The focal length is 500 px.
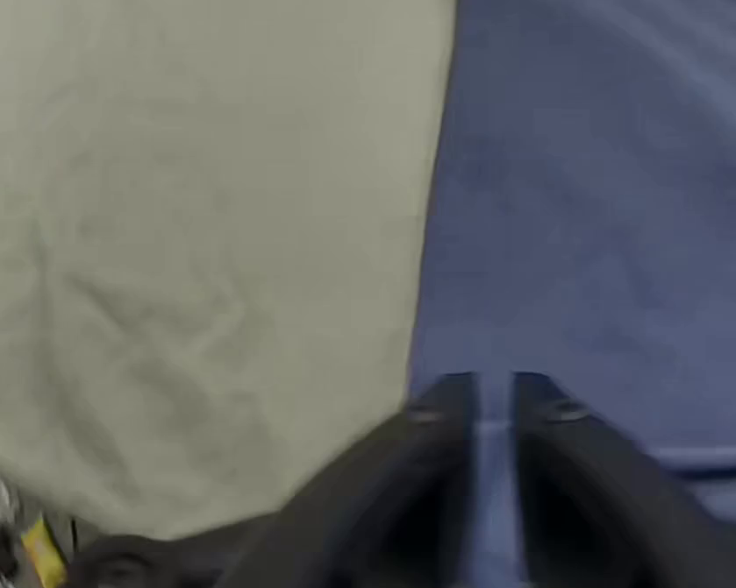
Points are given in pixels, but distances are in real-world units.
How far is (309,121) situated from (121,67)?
0.14m

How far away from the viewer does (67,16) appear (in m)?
0.30

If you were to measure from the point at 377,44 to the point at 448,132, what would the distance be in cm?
7.4

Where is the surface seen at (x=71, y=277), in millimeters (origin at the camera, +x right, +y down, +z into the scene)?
(-132, 1, 202)

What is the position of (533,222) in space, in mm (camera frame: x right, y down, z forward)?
(64, -27, 184)

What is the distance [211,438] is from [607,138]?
0.663 ft

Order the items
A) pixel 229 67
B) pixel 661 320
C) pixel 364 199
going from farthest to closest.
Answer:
pixel 229 67
pixel 364 199
pixel 661 320

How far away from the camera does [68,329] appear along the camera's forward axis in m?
0.19

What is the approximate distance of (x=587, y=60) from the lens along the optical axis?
8.43 inches

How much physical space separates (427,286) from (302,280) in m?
0.05

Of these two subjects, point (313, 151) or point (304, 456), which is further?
point (313, 151)

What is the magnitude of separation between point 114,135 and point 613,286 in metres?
0.25

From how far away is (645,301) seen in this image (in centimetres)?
16.8

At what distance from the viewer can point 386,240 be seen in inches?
7.45

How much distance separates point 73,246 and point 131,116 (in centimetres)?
7.8

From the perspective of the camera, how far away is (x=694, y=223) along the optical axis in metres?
0.17

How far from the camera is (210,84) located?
0.24m

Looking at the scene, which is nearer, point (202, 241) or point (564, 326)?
point (564, 326)

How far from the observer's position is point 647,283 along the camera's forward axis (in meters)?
0.17

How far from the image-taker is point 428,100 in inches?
8.48

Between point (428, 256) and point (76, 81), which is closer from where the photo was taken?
point (428, 256)

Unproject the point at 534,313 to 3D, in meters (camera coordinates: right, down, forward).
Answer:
(0.058, 0.008, 0.172)

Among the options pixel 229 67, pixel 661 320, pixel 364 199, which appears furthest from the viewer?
pixel 229 67
